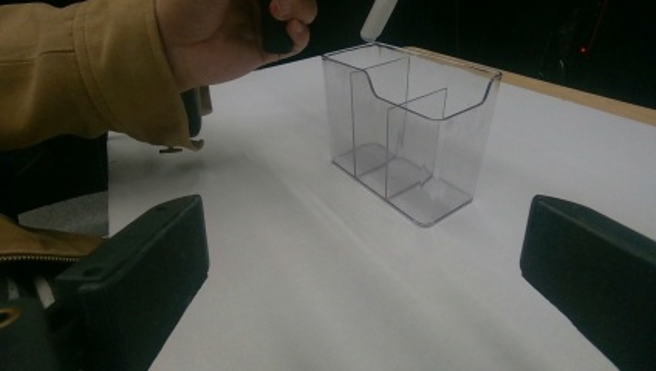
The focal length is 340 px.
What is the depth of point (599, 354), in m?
0.17
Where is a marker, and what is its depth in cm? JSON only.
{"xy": [375, 22], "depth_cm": 21.8}
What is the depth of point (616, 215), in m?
0.24
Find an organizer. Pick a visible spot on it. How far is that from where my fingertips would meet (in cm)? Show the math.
Where the fingertips would meet: at (353, 211), depth ≈ 11.2 cm
Organizer: at (423, 156), depth ≈ 21.7 cm
Ahead = object depth - fingertip depth = 21.7 - 11.2 = 10.5 cm
Right of the fingertips ≈ 5.3 cm
Down from the fingertips ≈ -2.7 cm
Distance = sqrt(ahead^2 + right^2 + down^2) = sqrt(10.5^2 + 5.3^2 + (-2.7)^2) = 12.1 cm
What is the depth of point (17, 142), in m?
0.28
